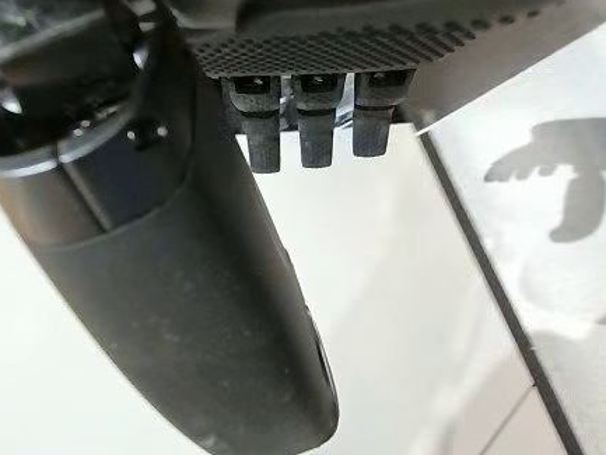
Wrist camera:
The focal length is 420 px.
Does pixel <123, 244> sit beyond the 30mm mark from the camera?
Yes
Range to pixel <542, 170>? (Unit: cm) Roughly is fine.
Around 67cm
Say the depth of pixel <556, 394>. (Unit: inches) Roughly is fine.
Around 27in
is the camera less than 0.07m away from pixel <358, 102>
No
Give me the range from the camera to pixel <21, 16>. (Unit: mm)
Around 45mm
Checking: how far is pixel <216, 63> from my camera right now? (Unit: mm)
Around 90mm
